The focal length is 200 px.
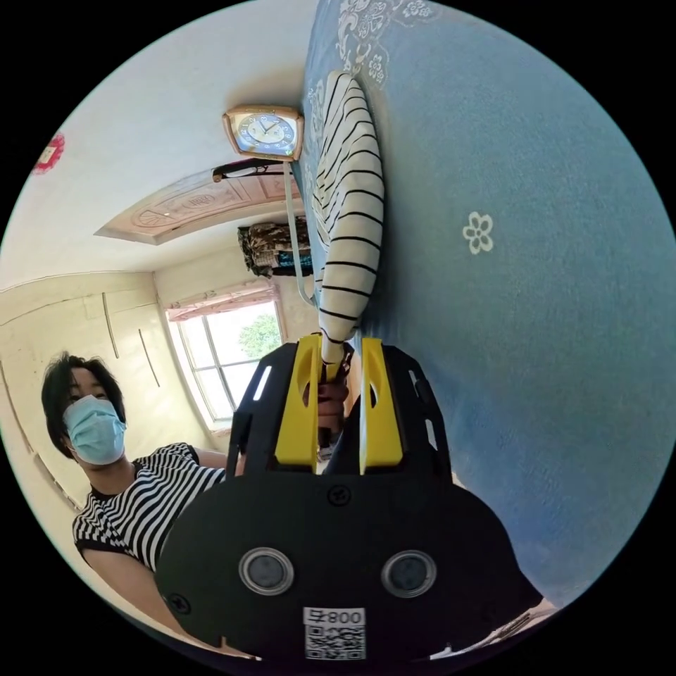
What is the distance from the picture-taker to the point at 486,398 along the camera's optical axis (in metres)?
0.095

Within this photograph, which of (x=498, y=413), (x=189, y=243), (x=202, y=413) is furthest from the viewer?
(x=202, y=413)

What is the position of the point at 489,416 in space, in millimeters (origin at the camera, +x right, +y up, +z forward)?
(89, -44, 94)

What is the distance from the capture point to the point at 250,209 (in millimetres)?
1916

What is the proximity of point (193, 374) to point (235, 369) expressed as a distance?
1.105 m

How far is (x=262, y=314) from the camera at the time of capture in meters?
3.645

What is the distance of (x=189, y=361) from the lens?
3683 mm

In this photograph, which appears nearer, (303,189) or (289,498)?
(289,498)

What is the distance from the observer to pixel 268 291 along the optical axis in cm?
329.5

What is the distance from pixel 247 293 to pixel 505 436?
3754 millimetres

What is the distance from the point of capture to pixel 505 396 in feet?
0.264

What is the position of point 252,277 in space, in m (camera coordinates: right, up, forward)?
(-1.569, 1.161, 3.206)

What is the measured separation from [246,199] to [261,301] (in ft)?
6.152

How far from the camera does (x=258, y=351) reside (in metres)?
3.929

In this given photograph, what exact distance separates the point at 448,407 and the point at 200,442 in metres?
5.282

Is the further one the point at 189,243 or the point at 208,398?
the point at 208,398

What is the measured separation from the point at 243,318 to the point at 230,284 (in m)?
0.739

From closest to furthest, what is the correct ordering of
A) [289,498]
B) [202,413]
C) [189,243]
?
[289,498]
[189,243]
[202,413]

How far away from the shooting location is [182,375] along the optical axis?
3513mm

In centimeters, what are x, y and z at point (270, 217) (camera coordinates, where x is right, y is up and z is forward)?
(-89.7, 159.8, 212.4)

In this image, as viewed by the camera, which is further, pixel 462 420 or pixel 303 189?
pixel 303 189

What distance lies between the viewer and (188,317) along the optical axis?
10.258 ft

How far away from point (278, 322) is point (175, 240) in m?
2.261
